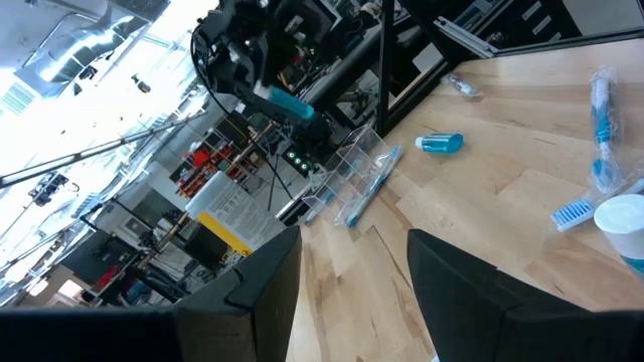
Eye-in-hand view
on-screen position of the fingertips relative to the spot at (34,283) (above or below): above
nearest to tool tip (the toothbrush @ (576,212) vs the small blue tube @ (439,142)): the toothbrush
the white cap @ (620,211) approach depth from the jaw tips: 4.7 centimeters
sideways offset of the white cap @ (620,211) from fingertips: 13.4 centimeters to the right
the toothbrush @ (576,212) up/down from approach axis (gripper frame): 3.6 centimeters down
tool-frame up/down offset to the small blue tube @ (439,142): 2.9 centimeters down
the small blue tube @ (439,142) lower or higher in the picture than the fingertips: higher
